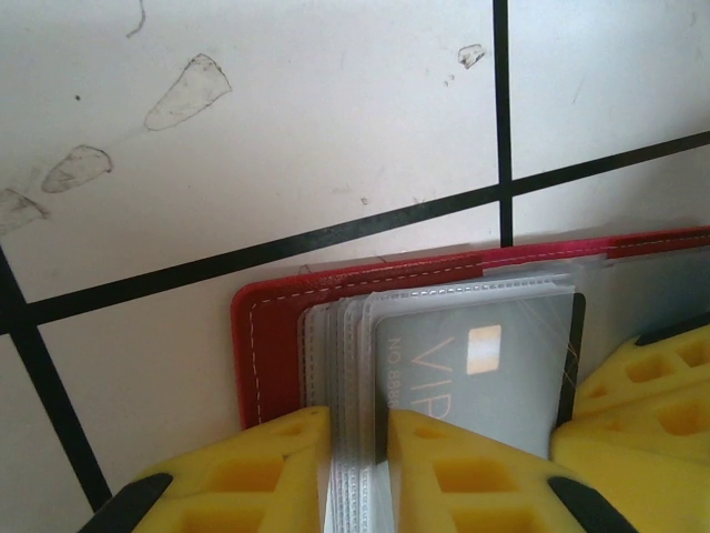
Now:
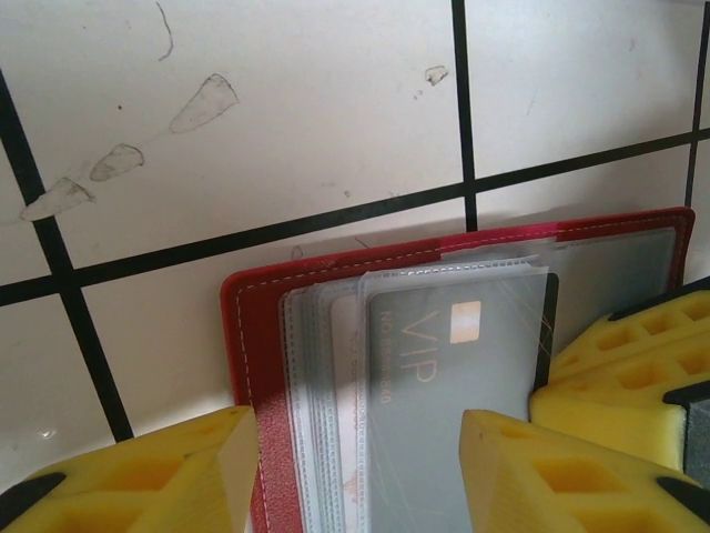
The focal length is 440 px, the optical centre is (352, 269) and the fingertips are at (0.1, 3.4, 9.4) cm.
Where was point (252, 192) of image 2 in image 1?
[249, 202]
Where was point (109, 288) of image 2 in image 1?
[74, 323]
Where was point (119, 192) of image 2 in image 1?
[81, 207]
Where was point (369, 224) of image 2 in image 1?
[390, 236]
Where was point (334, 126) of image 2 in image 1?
[349, 118]
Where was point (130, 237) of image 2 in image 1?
[97, 261]
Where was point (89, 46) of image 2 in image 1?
[33, 15]
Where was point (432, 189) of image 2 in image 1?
[462, 193]
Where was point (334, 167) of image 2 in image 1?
[348, 169]
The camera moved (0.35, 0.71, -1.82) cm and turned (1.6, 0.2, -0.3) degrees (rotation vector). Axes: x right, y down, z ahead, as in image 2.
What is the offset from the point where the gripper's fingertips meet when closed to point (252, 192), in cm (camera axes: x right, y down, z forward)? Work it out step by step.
Same point in image 1: (249, 202)
Lens distortion: small
Corrected for the turn = (249, 202) rotated by (-1.6, -0.2, 0.3) degrees = (248, 214)
Parallax in y = 214 - 192 = 22 px
Pixels from centre = 214 - 269 = -55 px
Depth = (focal length * move down - pixels from centre * move ahead) / parallax = (440 * 0.71 - (-55) * (-1.82)) / 22 = (312.4 - 100.1) / 22 = 212.3 / 22 = 9.7 cm
Right of the camera = (x - centre x) * depth / focal length = (252 - 352) * 9.7 / 440 = -2.2 cm
Down from the camera = (y - centre y) * depth / focal length = (192 - 269) * 9.7 / 440 = -1.7 cm
Offset = (right, down, depth) - fingertips = (-2.2, -1.7, 9.7) - (0.1, 3.4, 9.4) = (-2.3, -5.1, 0.3) cm
Between the fingers? no
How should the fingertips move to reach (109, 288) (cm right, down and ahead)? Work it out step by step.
Same point in image 1: (74, 323)
Lens distortion: small
Corrected for the turn = (74, 323) rotated by (-1.6, -0.2, 0.3) degrees = (70, 334)
Parallax in y = 334 - 288 = 46 px
Pixels from centre = 334 - 269 = 65 px
Depth = (focal length * move down - pixels from centre * move ahead) / parallax = (440 * 0.71 - 65 * (-1.82)) / 46 = (312.4 - (-118.3)) / 46 = 430.7 / 46 = 9.4 cm
Right of the camera = (x - centre x) * depth / focal length = (109 - 352) * 9.4 / 440 = -5.2 cm
Down from the camera = (y - centre y) * depth / focal length = (288 - 269) * 9.4 / 440 = 0.4 cm
Offset = (right, down, depth) - fingertips = (-5.2, 0.4, 9.4) - (0.1, 3.4, 9.4) = (-5.3, -3.0, 0.0) cm
Between the fingers? no
